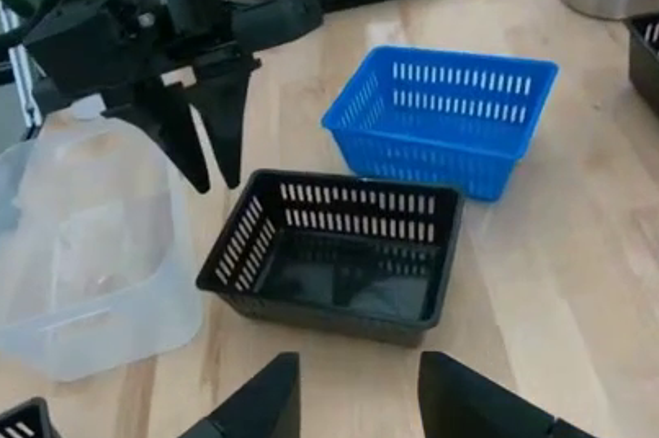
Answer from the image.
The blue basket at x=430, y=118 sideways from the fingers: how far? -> Looks like 98 mm to the right.
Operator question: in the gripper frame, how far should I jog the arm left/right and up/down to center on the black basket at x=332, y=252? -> Shift 8 mm to the right and 63 mm down.
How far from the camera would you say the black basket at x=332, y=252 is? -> About 398 mm from the camera.
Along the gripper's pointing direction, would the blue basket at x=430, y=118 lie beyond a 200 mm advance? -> Yes.
